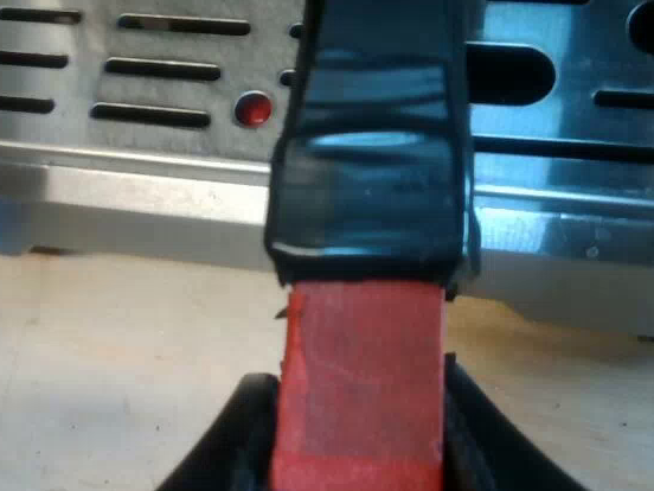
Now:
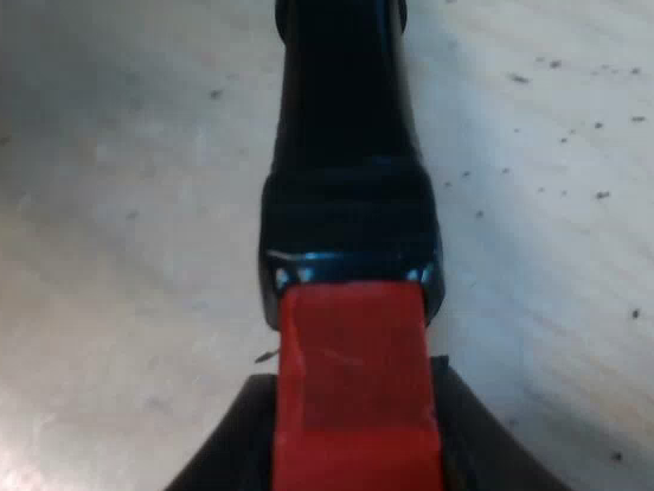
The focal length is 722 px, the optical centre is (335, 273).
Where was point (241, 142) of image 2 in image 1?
out of view
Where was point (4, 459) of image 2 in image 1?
out of view
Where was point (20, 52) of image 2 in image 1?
out of view
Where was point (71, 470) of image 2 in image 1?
out of view
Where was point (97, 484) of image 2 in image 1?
out of view
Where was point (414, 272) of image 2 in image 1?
moved
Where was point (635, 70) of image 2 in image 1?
out of view
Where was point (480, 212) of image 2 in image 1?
out of view
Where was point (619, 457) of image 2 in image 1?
out of view
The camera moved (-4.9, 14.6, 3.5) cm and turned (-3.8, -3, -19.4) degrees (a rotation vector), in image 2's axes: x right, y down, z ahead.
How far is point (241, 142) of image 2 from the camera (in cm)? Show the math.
In image 1: out of view, so can't triangulate
Depth ≈ 18.2 cm
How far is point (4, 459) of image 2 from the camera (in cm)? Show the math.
In image 1: out of view, so can't triangulate
Depth ≈ 16.0 cm
